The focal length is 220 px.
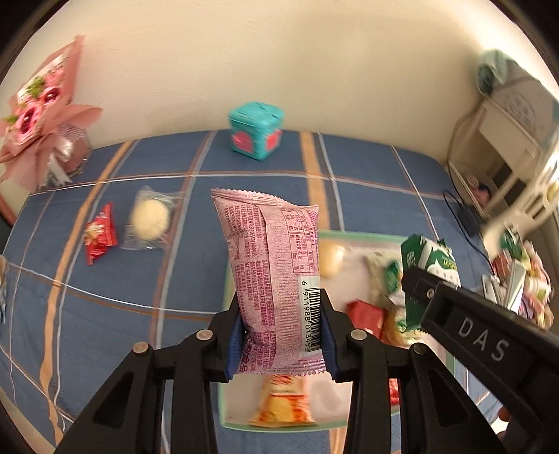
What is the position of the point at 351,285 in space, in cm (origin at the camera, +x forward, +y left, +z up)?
(25.8, -9.3, -5.9)

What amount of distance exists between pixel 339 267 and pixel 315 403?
0.168 meters

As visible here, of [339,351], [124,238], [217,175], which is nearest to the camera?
[339,351]

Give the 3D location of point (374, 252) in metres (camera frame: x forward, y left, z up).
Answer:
(0.270, -0.130, -0.017)

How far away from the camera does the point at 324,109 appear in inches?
16.91

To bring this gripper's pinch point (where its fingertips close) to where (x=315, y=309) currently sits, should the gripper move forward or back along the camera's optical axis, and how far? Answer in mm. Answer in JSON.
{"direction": "back", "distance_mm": 36}

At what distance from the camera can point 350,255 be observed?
28.2 centimetres

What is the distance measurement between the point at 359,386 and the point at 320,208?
0.289m

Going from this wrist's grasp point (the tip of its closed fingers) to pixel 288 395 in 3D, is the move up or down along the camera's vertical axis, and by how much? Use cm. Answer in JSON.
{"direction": "down", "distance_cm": 10.6}

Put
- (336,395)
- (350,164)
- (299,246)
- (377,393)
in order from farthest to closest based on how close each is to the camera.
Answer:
1. (350,164)
2. (336,395)
3. (299,246)
4. (377,393)

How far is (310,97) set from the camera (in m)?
0.408

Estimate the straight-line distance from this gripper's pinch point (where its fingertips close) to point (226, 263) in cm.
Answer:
14.8

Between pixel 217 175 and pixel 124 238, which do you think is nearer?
pixel 124 238

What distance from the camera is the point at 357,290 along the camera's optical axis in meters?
0.255

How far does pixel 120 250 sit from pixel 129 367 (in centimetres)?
27.3

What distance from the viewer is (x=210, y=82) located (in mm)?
363

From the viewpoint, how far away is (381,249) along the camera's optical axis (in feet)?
0.905

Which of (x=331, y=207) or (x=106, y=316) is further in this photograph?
(x=331, y=207)

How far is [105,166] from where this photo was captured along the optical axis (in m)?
0.355

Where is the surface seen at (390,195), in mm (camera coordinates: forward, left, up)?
(359, -210, 84)

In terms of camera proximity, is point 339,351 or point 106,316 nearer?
point 339,351

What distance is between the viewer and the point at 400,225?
0.321 meters

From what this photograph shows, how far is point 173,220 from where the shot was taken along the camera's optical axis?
290mm

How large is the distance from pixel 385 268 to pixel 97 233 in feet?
1.310

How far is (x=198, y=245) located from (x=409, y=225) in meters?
0.340

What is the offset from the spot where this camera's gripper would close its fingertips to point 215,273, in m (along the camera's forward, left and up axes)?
(0.124, 0.077, -0.007)

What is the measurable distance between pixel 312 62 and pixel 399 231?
38.5 centimetres
